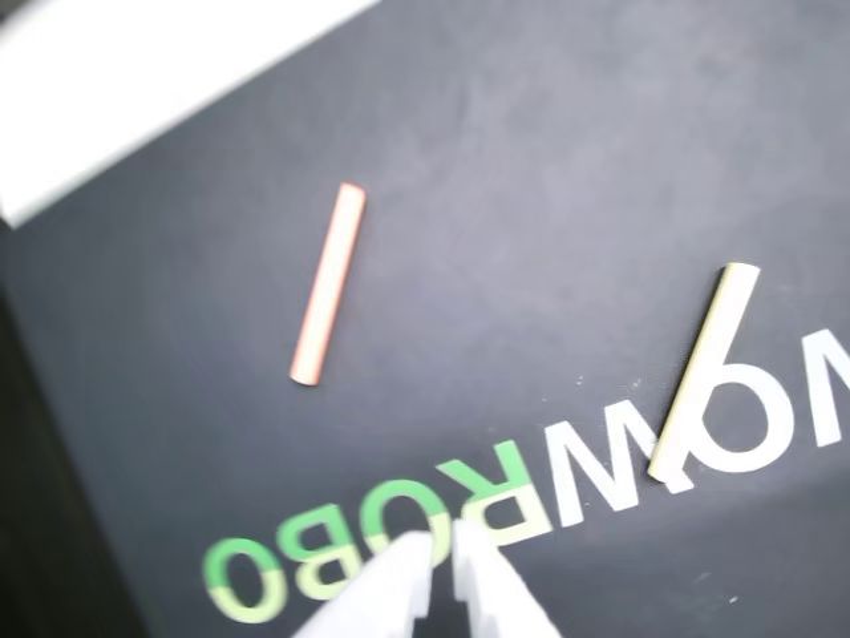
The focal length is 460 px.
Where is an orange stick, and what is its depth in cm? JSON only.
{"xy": [320, 315], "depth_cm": 18.6}
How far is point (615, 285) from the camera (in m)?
0.172
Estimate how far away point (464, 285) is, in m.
0.182
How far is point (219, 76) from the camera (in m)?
0.190
